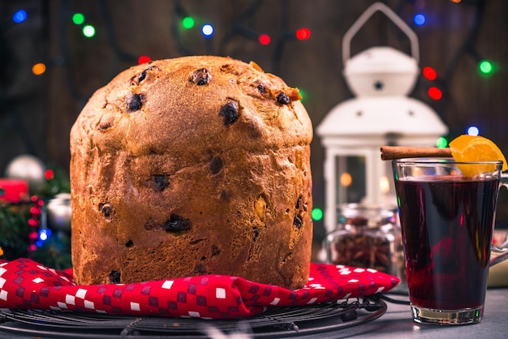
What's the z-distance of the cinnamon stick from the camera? Roughly 92.1 cm from the viewpoint.
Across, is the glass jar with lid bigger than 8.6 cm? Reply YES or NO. NO
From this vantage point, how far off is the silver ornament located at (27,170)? 151.4 cm.
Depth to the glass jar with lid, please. Around 109.0 cm.
